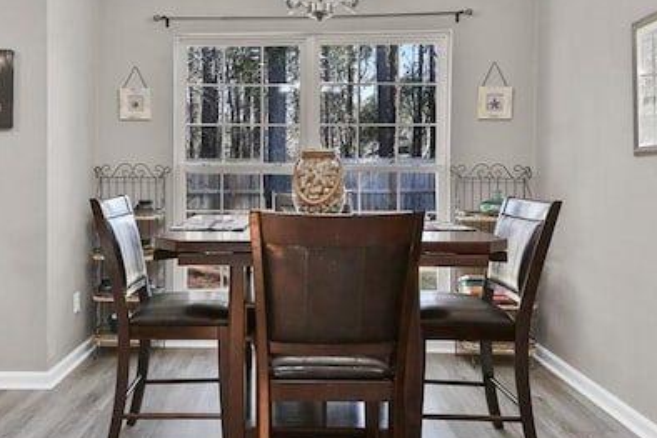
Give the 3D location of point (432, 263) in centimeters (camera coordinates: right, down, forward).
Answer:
(34, 15, 228)

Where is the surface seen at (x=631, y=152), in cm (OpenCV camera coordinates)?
(136, -31, 314)

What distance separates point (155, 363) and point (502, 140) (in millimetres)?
2575

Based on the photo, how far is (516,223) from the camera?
2760mm

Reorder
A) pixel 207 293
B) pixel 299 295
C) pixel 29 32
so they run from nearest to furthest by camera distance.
pixel 299 295, pixel 207 293, pixel 29 32

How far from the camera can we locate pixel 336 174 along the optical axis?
8.21 feet

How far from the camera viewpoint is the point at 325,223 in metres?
1.83

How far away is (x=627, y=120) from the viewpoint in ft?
10.4

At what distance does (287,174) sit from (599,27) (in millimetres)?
1999

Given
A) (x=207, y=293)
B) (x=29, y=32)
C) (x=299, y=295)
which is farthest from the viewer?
(x=29, y=32)

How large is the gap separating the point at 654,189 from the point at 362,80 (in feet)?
6.42

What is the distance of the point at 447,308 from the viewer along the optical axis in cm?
261

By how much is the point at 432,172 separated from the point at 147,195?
1.87m

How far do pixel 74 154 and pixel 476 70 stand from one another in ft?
8.39

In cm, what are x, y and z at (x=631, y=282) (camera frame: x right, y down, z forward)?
(136, 28, 318)

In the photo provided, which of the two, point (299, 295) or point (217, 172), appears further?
point (217, 172)

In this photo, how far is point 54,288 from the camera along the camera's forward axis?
3.46m

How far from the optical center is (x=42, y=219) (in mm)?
3344

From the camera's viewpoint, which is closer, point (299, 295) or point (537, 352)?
point (299, 295)

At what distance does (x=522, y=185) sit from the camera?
14.3ft

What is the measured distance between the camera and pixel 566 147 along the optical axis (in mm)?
3862

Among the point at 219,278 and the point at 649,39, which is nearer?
the point at 649,39

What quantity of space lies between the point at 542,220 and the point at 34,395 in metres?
2.55
